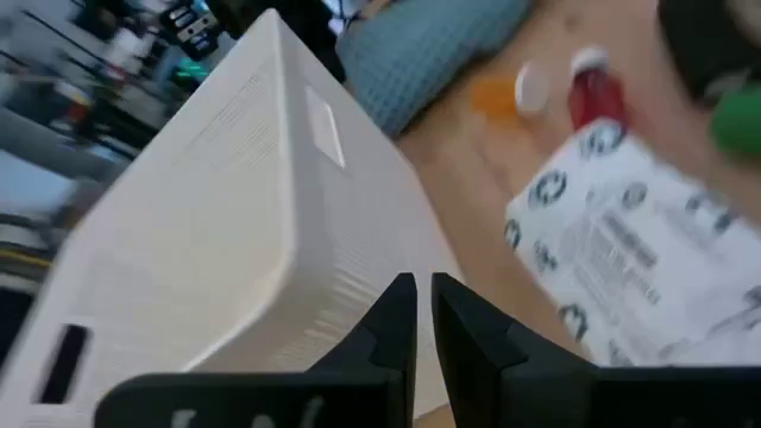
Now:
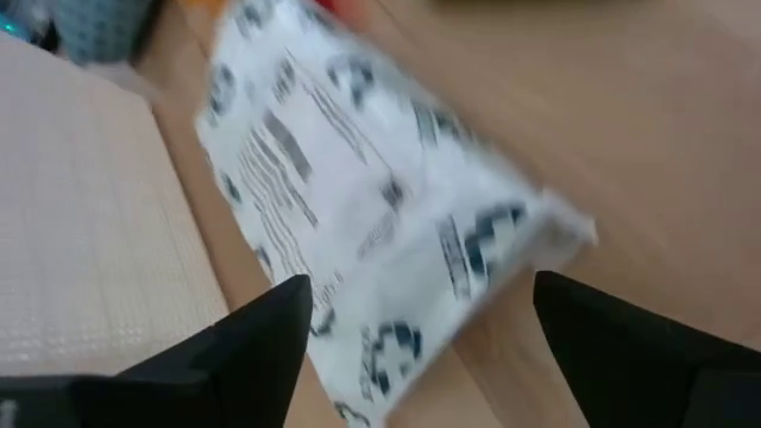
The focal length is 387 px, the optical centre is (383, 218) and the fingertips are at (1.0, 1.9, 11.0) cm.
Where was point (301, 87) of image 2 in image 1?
[652, 206]
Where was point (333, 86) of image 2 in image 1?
[688, 213]
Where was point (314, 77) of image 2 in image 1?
[669, 203]
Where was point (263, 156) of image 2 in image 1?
[596, 241]
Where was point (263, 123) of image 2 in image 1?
[601, 219]
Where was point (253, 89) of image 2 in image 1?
[593, 195]
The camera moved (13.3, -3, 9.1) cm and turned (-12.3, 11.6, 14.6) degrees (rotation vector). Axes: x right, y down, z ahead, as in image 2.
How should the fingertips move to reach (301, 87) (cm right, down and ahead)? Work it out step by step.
In image 1: (652, 206)
Lens distortion: small
Without the rotation = (652, 206) rotated by (12.3, -11.6, -14.6) degrees = (538, 73)
Shift in x = 538 - 301 = 237 px
Pixels from centre = 538 - 383 = 155 px
Depth = (focal length * move right - pixels from centre * move ahead) / shift = (387 * 13.3 - 155 * 9.1) / 237 = (5147.1 - 1410.5) / 237 = 3736.6 / 237 = 15.8 cm
Right of the camera = (x - centre x) * depth / focal length = (301 - 383) * 15.8 / 387 = -3.3 cm
Down from the camera = (y - centre y) * depth / focal length = (87 - 218) * 15.8 / 387 = -5.3 cm
From the fingertips = (right, down, depth) - fingertips = (-3.3, -5.3, 15.8) - (1.0, 1.9, 11.0) = (-4.3, -7.2, 4.8) cm
Between the fingers? no
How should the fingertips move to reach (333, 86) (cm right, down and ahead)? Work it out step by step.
In image 1: (688, 213)
Lens distortion: small
Without the rotation = (688, 213) rotated by (12.3, -11.6, -14.6) degrees = (568, 73)
Shift in x = 568 - 333 = 235 px
Pixels from centre = 568 - 383 = 185 px
Depth = (focal length * move right - pixels from centre * move ahead) / shift = (387 * 13.3 - 185 * 9.1) / 235 = (5147.1 - 1683.5) / 235 = 3463.6 / 235 = 14.7 cm
Right of the camera = (x - centre x) * depth / focal length = (333 - 383) * 14.7 / 387 = -1.9 cm
Down from the camera = (y - centre y) * depth / focal length = (86 - 218) * 14.7 / 387 = -5.0 cm
From the fingertips = (right, down, depth) - fingertips = (-1.9, -5.0, 14.7) - (1.0, 1.9, 11.0) = (-2.9, -6.9, 3.7) cm
Between the fingers? no
